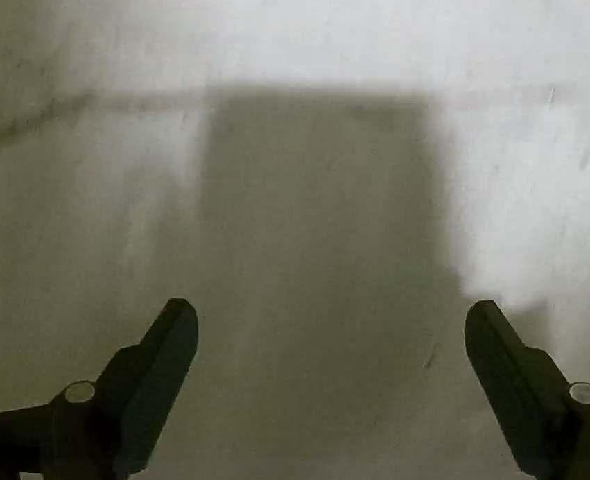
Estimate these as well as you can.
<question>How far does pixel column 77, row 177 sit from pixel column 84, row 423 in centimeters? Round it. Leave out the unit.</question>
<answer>9</answer>
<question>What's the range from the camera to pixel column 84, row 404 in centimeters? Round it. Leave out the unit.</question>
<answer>7</answer>
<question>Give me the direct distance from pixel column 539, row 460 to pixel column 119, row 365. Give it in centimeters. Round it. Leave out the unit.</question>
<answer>9</answer>
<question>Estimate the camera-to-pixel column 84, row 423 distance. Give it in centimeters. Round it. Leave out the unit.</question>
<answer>7</answer>
